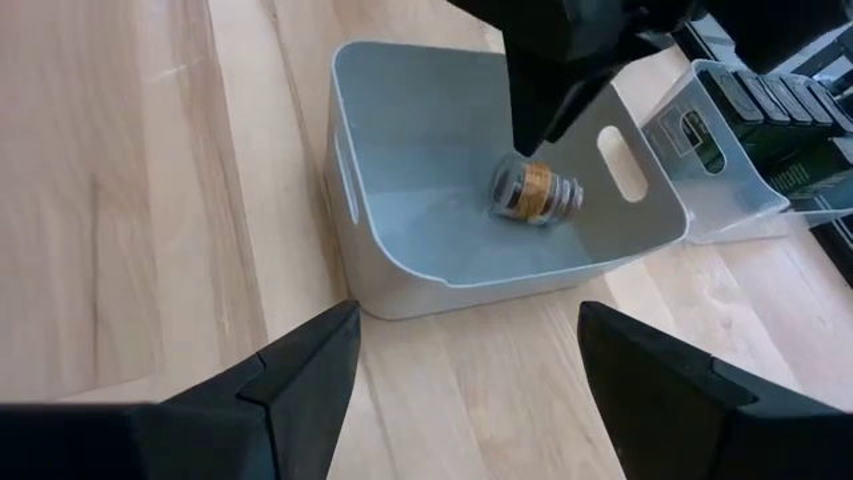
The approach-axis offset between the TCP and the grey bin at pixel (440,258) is 16.1 centimeters.
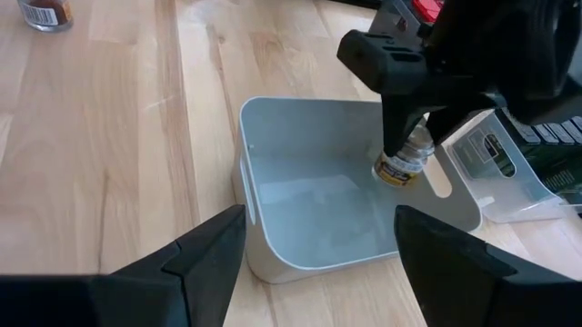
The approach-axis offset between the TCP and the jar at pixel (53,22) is 23.2 centimeters.
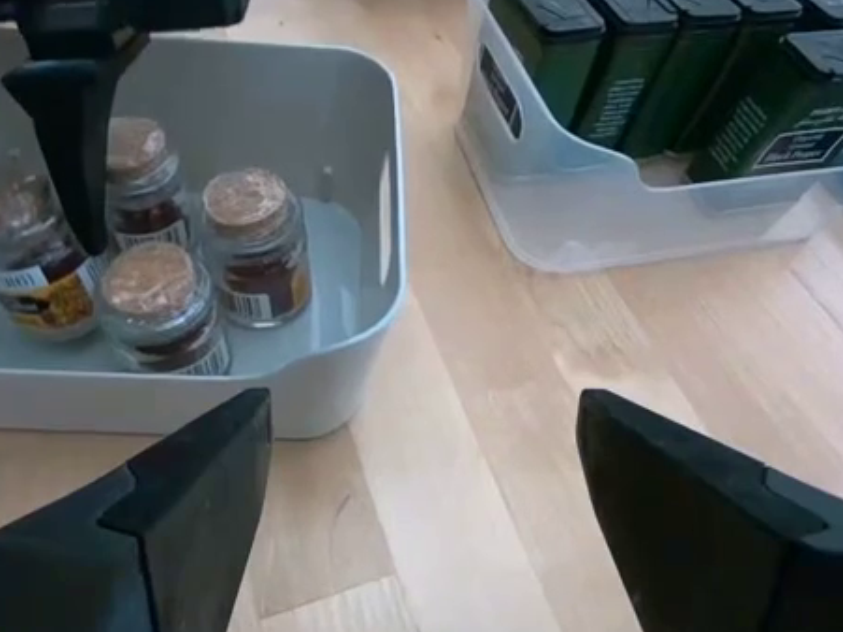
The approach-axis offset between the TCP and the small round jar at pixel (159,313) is 8.3 centimeters.
